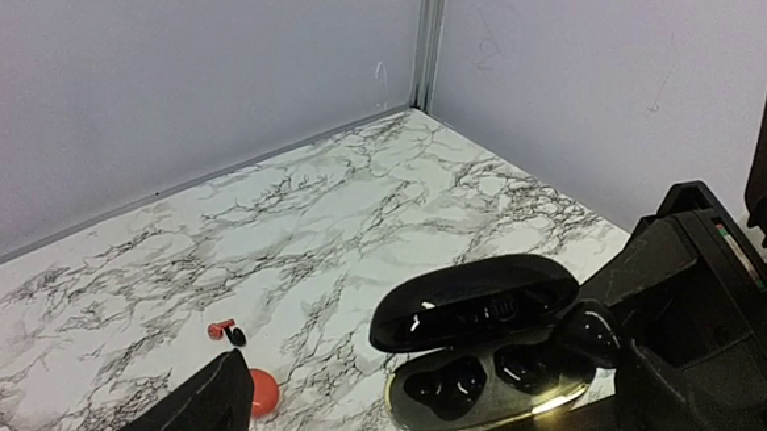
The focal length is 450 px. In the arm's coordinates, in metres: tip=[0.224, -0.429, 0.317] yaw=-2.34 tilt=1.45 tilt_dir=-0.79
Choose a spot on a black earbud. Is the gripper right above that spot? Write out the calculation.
Black earbud: pixel (451, 388)
Going straight down, the gripper lands at: (430, 393)
Error right in the image: about 0.005 m
Error up in the image: about 0.002 m
Image right, in the arm's axes = (cos(yaw), sin(yaw)) = (cos(-2.34), sin(-2.34)) = (-0.696, -0.718)
Image up, in the arm's axes = (-sin(yaw), cos(yaw)) = (0.718, -0.696)
Move = error right * image right + error up * image up = 0.005 * (-0.696, -0.718) + 0.002 * (0.718, -0.696) = (-0.002, -0.005) m
Target = tip + move = (0.224, -0.429) + (-0.002, -0.005) = (0.222, -0.434) m
Distance to move = sqrt((-0.002)^2 + (-0.005)^2) = 0.005 m
Lined up (within 0.02 m)? 0.005 < 0.02, so yes
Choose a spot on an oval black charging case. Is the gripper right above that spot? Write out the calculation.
Oval black charging case: pixel (487, 313)
Going straight down, the gripper lands at: (430, 393)
Error right in the image: about 0.013 m
Error up in the image: about 0.018 m
Image right, in the arm's axes = (cos(yaw), sin(yaw)) = (cos(-2.34), sin(-2.34)) = (-0.696, -0.718)
Image up, in the arm's axes = (-sin(yaw), cos(yaw)) = (0.718, -0.696)
Move = error right * image right + error up * image up = 0.013 * (-0.696, -0.718) + 0.018 * (0.718, -0.696) = (0.004, -0.022) m
Target = tip + move = (0.224, -0.429) + (0.004, -0.022) = (0.228, -0.451) m
Distance to move = sqrt(0.004^2 + (-0.022)^2) = 0.022 m
Lined up (within 0.02 m)? 0.022 >= 0.02, so no
